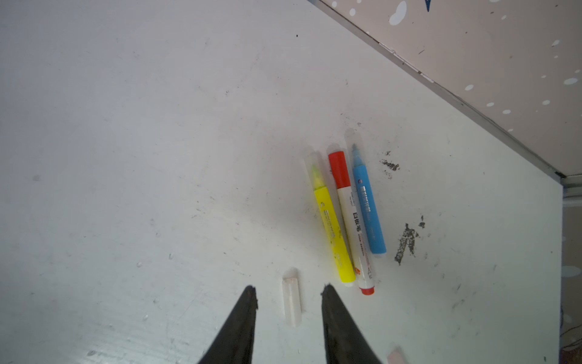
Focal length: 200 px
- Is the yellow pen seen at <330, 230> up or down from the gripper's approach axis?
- down
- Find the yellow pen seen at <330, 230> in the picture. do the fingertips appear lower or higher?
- lower
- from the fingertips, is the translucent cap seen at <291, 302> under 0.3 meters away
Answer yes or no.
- yes
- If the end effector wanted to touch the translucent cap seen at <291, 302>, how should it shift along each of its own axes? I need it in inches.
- 0.1 inches to the right, 4.0 inches down, 2.5 inches forward
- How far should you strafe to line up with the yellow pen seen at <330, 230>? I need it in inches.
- 1.7 inches to the right
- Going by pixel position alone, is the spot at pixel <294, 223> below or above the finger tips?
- above
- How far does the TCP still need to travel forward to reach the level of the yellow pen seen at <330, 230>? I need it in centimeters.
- about 10.5 centimeters
